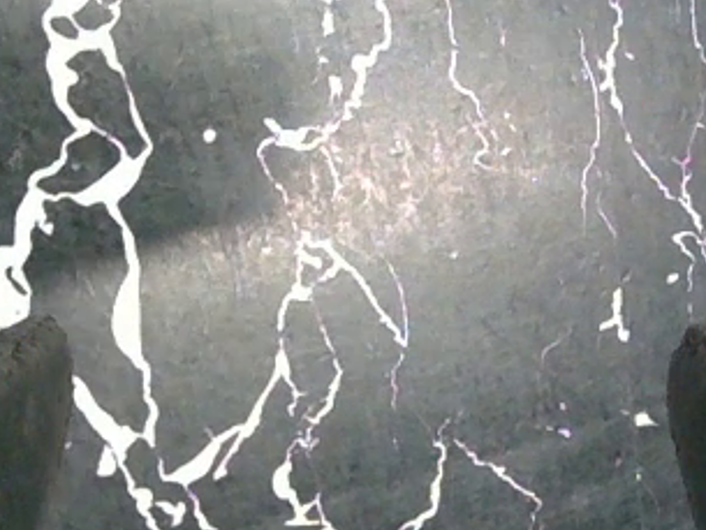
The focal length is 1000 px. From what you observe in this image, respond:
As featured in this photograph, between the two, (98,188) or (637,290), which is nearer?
(98,188)

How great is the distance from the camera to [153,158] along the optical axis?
0.228 metres

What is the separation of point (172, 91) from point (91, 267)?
1.75 inches

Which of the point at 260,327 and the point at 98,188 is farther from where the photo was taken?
the point at 260,327

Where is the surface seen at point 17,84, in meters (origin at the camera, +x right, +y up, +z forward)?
(-0.072, 0.039, 0.215)

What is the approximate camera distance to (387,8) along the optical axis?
0.234 m

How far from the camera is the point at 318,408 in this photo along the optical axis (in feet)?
0.847

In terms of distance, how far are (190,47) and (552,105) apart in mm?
92

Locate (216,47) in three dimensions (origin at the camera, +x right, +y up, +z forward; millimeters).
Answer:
(-31, 49, 225)

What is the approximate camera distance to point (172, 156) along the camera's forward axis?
0.229 meters

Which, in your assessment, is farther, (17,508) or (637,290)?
(637,290)

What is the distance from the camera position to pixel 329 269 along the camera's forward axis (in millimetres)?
248

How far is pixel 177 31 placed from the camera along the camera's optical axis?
0.727 feet

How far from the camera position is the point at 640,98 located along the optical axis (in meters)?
0.260

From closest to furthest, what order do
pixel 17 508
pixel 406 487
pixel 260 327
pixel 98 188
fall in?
pixel 17 508 → pixel 98 188 → pixel 260 327 → pixel 406 487

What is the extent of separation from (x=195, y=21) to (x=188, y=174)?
0.035 m

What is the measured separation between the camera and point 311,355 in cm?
25.3

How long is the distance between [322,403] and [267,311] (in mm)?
30

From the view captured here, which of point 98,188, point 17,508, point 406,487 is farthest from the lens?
point 406,487

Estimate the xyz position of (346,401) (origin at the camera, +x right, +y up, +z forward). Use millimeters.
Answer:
(-2, -35, 260)

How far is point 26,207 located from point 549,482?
6.35 inches

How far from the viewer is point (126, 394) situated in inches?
9.54

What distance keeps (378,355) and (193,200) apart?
63 mm
